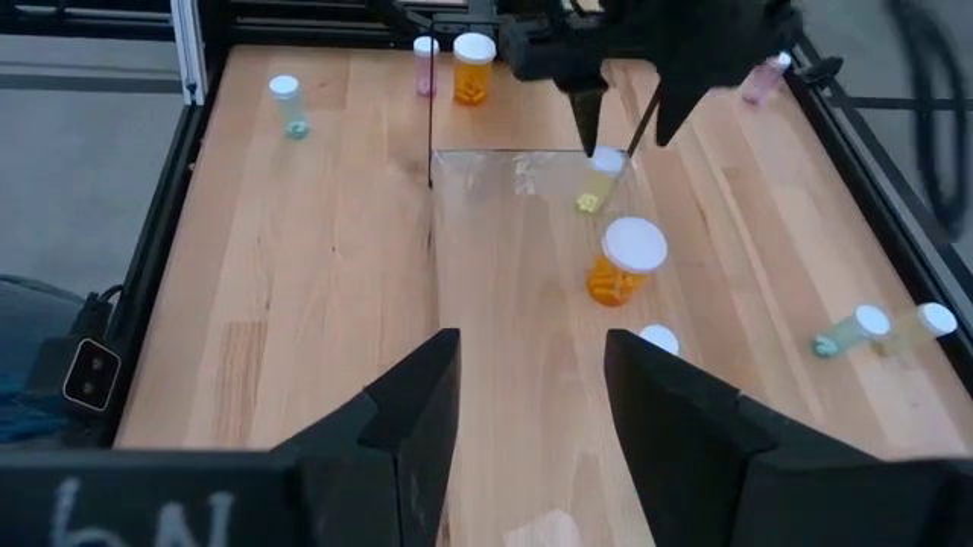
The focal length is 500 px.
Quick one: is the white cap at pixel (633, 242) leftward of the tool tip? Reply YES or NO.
NO
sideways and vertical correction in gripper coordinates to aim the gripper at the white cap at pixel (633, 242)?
right 3.8 inches; down 2.0 inches
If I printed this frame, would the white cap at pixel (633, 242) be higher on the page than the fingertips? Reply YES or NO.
YES
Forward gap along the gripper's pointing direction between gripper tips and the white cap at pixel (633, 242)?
9.7 inches
